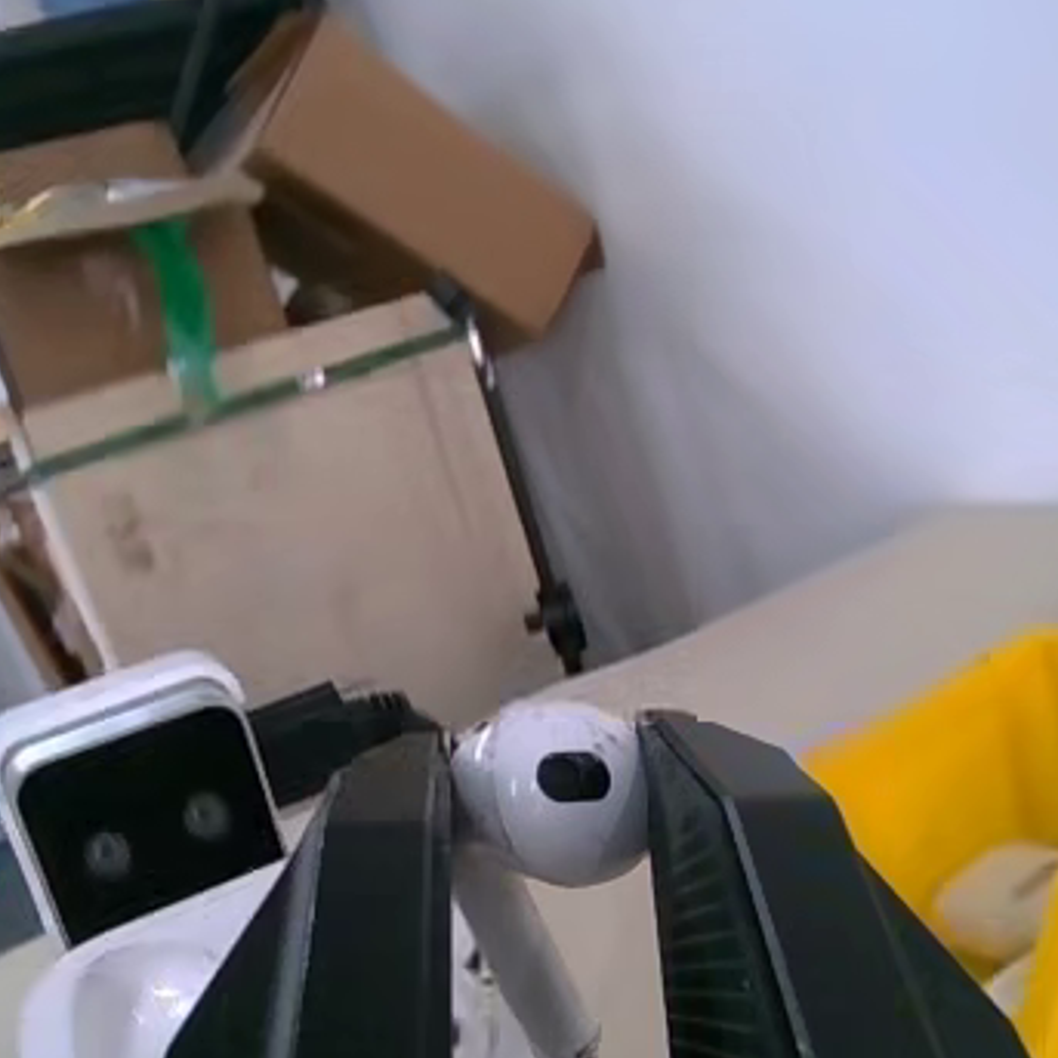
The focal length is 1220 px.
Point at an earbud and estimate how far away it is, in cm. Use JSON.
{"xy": [550, 772], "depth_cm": 10.0}
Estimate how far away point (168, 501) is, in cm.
104.6
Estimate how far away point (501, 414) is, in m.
1.145
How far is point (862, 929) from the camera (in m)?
0.069
